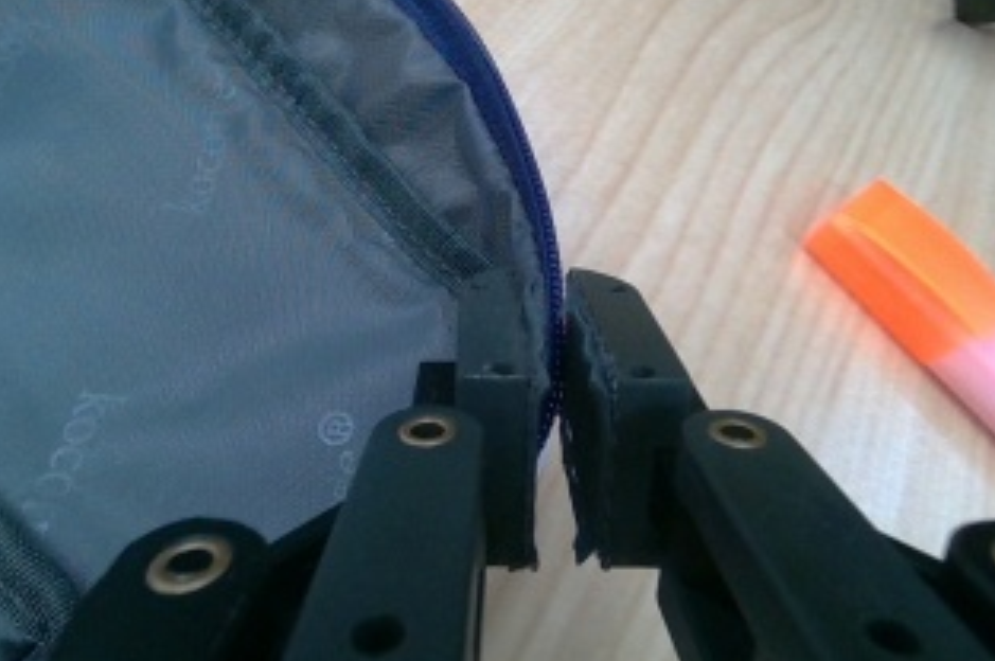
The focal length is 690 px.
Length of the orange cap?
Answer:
1.5 inches.
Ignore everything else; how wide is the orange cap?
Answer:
1.0 inches.
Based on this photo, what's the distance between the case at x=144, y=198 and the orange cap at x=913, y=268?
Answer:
6.3 inches.
